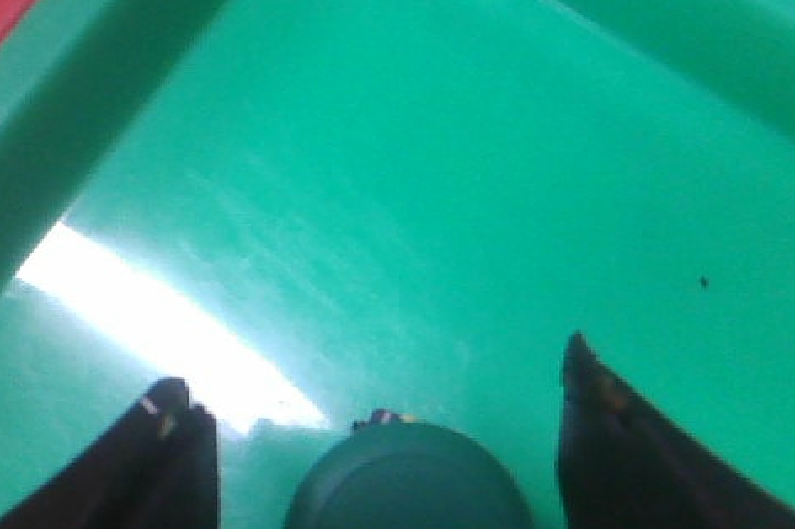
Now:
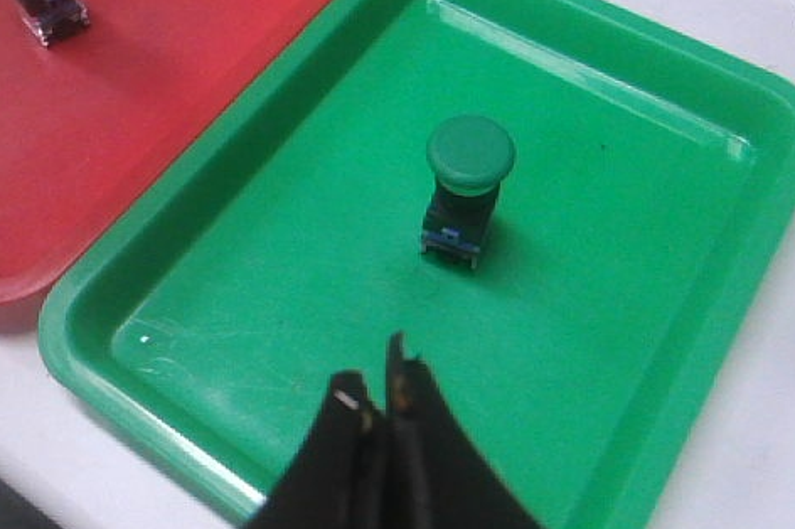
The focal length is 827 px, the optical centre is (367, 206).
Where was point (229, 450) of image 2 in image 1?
out of view
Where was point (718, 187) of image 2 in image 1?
out of view
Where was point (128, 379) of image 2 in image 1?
out of view
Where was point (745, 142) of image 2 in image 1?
out of view
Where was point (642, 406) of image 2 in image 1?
out of view
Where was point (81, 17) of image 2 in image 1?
out of view
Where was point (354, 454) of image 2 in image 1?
on the gripper
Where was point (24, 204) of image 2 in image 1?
out of view
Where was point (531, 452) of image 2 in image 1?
out of view
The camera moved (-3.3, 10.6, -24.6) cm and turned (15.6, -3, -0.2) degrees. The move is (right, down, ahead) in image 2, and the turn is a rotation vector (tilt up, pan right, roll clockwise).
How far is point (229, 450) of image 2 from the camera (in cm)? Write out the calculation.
Match in image 1: out of view, so can't triangulate
Estimated depth: about 35.6 cm
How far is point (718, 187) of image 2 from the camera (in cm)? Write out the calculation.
Match in image 1: out of view, so can't triangulate
Estimated depth: about 43.1 cm
